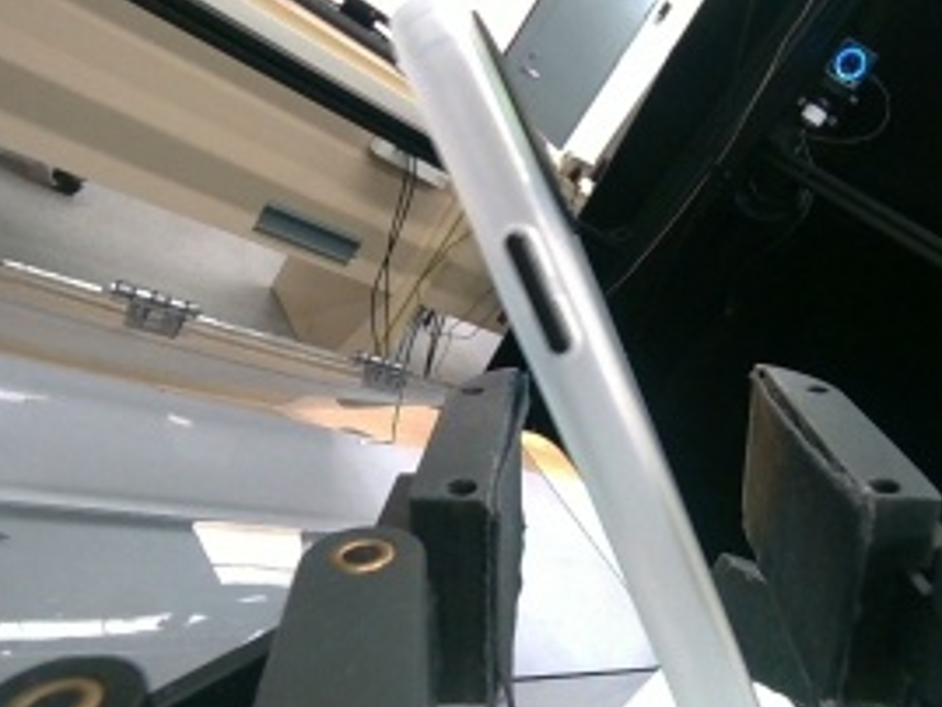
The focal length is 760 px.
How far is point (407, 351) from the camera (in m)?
1.82
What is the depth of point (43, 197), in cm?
177.1
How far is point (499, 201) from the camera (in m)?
0.09
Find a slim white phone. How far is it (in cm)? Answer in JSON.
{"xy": [492, 152], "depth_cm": 9.1}
